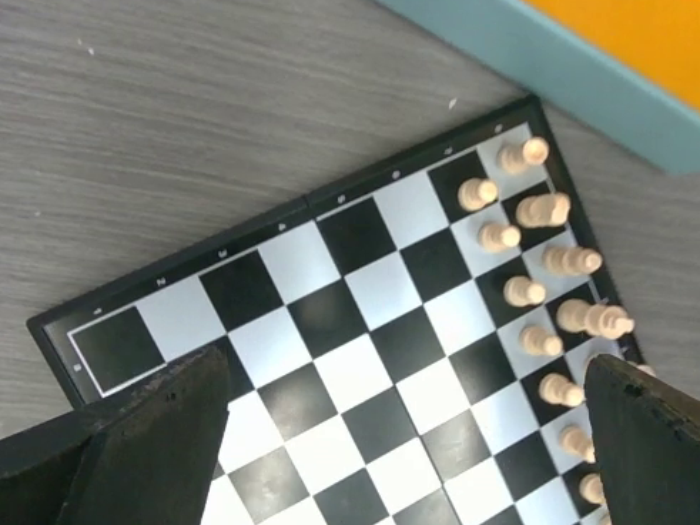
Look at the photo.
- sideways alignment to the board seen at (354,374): 1.2 inches to the left
